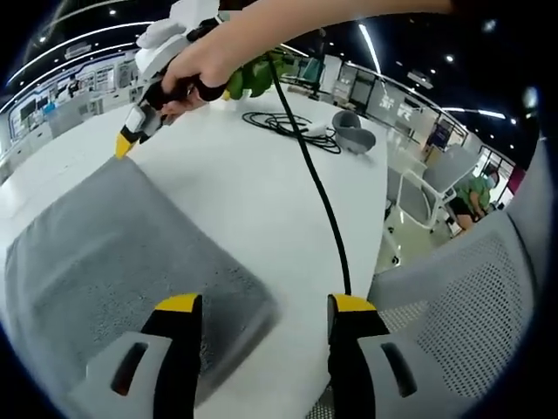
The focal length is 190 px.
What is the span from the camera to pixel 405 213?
2.790ft

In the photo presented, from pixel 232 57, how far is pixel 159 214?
0.186 metres

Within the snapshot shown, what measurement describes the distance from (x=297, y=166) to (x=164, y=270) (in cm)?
27.8

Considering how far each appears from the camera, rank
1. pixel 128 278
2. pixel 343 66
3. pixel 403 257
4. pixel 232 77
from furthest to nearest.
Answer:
pixel 343 66, pixel 403 257, pixel 232 77, pixel 128 278

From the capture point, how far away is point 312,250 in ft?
0.659

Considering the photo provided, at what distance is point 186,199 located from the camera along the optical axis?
217mm

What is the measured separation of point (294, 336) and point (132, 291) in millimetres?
147

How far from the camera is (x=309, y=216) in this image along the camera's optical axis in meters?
0.239

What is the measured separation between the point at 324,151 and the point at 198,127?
326 millimetres

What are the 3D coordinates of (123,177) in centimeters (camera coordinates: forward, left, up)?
(22.4, 24.2, 5.7)

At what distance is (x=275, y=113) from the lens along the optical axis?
1.982ft

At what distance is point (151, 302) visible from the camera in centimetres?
11.9

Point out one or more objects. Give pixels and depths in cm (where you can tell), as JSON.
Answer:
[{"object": "grey terry-cloth towel", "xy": [131, 262], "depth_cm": 13.8}, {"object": "black cable", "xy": [317, 184]}, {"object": "white round tabletop", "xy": [261, 193], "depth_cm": 25.5}]

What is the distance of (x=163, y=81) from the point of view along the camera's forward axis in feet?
0.472

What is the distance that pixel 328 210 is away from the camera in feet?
0.843

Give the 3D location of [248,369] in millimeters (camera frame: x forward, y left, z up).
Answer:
(101, 18, -118)

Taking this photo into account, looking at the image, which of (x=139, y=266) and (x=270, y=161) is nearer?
(x=139, y=266)

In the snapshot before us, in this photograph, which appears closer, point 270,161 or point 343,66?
point 270,161
